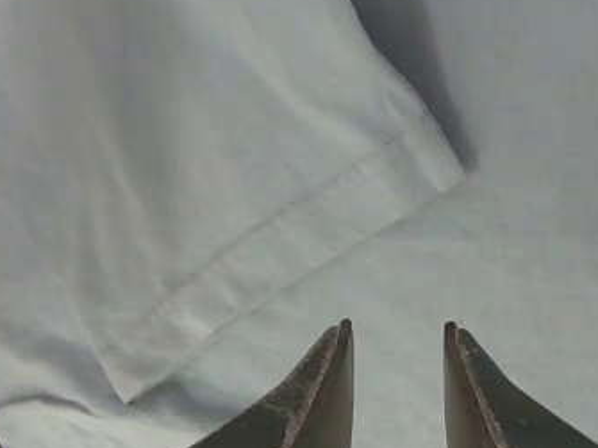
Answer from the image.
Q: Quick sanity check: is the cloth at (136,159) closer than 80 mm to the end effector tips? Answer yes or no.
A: no
